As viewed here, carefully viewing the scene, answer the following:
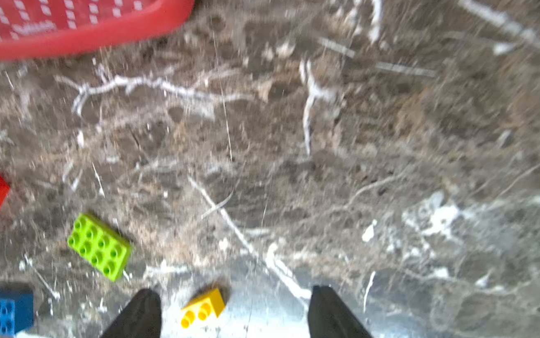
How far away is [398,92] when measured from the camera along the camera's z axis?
213 millimetres

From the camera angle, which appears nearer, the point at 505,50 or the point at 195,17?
the point at 505,50

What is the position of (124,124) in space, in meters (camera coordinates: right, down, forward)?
(-0.145, -0.041, 0.256)

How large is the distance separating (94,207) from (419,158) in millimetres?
289

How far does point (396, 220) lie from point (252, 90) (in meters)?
0.143

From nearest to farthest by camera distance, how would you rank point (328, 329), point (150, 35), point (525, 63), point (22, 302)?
point (328, 329) → point (525, 63) → point (150, 35) → point (22, 302)

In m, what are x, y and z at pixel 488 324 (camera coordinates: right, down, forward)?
(0.138, 0.091, 0.206)

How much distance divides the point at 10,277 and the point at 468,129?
45.3cm

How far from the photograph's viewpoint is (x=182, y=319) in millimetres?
225

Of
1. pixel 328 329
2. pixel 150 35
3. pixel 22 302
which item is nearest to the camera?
pixel 328 329

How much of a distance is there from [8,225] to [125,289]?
0.169 metres

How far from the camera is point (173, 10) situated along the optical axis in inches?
8.39

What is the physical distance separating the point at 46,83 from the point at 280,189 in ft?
0.929

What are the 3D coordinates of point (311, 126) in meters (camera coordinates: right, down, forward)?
(0.031, -0.033, 0.225)

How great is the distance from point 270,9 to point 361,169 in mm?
144

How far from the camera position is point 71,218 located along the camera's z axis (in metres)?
0.268

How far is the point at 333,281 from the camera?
223 millimetres

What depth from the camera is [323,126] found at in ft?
0.731

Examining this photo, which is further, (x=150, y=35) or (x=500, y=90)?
(x=150, y=35)

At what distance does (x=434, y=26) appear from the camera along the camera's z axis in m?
0.209

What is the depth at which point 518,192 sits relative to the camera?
0.663 feet

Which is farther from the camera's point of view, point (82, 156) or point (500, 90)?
point (82, 156)

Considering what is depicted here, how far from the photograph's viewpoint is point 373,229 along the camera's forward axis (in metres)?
0.217
